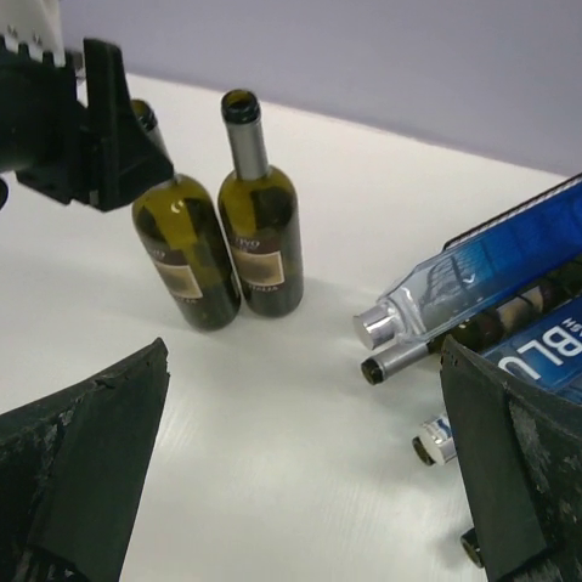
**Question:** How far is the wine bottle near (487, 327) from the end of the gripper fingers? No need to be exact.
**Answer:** The wine bottle near (487, 327) is 0.36 meters away.

